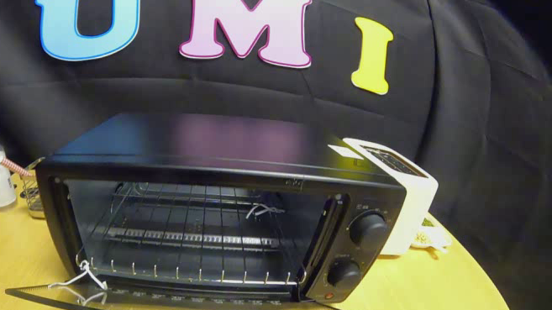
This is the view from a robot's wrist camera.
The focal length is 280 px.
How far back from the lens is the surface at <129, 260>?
265 mm
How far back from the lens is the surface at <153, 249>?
293 mm
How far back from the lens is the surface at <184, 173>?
184 mm
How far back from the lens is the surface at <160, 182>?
182 mm
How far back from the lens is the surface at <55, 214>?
177 mm
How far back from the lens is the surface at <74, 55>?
539 mm
